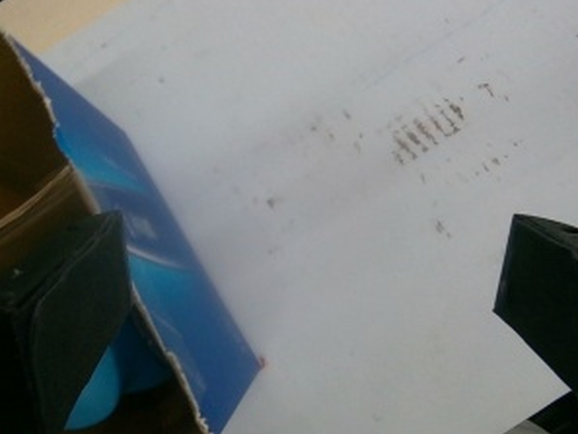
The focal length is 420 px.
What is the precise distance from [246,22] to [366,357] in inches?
12.44

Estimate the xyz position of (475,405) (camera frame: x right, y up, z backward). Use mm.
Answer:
(149, -151, -342)

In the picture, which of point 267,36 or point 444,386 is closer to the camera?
point 444,386

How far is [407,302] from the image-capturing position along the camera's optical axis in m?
0.353

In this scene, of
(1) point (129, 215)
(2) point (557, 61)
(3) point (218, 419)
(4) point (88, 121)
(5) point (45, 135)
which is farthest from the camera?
(2) point (557, 61)

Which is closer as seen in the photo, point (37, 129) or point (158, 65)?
point (37, 129)

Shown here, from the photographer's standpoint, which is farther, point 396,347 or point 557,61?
point 557,61

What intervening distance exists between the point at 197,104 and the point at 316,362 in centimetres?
24.9

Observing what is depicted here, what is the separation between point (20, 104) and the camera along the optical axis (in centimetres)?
27.9

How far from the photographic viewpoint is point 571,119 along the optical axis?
36.7 centimetres

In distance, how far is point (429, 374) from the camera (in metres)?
0.346

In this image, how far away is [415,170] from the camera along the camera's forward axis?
36.7 cm

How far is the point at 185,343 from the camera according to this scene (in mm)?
223

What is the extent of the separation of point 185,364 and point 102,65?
311 millimetres

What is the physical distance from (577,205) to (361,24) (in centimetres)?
24.1

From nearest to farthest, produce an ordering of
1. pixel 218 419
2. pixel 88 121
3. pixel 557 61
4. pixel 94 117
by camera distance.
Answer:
pixel 218 419 < pixel 88 121 < pixel 94 117 < pixel 557 61

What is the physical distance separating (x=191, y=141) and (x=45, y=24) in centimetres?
20.5

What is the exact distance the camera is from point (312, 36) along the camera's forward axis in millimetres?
386

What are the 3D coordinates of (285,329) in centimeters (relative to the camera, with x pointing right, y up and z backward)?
(-0.4, -9.4, -35.3)

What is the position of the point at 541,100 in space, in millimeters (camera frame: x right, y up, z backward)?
(217, 100, -370)

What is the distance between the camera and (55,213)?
0.727 ft

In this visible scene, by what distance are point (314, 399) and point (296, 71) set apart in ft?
0.932

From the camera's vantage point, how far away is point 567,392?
13.47 inches
